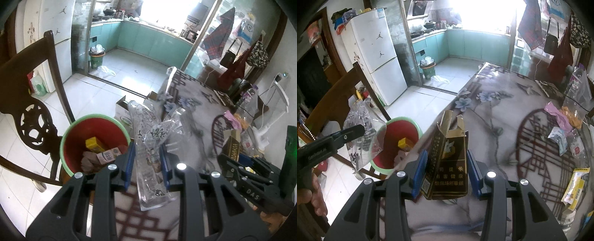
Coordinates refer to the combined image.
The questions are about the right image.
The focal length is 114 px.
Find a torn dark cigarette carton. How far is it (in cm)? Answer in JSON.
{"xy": [449, 159], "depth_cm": 9.7}
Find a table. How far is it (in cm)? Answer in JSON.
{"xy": [492, 115], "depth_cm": 33.5}
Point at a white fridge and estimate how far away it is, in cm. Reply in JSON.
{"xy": [375, 55], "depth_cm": 101.8}
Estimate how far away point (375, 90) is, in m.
1.373
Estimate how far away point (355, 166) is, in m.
0.120
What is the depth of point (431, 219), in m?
0.180
